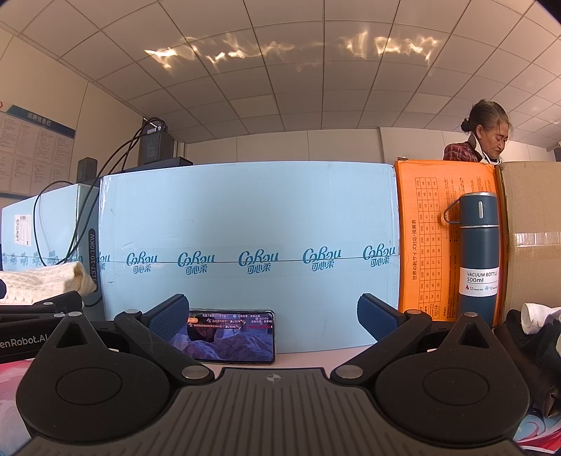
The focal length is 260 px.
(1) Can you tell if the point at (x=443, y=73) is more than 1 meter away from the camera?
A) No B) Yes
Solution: B) Yes
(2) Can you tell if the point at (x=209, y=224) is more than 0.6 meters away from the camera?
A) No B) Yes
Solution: A) No
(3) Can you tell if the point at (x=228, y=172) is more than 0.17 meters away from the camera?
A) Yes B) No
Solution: A) Yes
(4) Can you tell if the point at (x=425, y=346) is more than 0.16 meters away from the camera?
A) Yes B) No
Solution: B) No
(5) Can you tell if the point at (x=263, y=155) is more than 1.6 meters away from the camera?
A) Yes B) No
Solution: A) Yes
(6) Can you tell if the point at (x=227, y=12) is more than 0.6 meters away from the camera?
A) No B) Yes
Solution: B) Yes
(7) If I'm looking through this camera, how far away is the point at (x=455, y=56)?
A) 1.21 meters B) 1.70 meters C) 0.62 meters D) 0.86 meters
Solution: B) 1.70 meters
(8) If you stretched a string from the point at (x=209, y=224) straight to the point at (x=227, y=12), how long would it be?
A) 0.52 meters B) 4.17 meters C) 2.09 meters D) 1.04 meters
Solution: C) 2.09 meters
